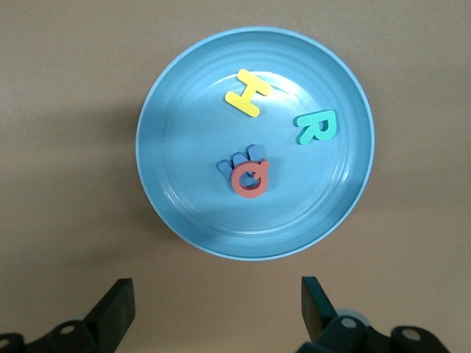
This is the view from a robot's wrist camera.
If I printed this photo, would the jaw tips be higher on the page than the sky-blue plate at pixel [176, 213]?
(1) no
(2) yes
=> 1
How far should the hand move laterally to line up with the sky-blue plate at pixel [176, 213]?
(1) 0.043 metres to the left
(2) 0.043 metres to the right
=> 1
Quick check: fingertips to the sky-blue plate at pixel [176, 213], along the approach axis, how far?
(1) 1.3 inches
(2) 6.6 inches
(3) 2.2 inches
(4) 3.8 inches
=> 4
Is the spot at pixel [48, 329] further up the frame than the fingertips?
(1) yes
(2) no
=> 2
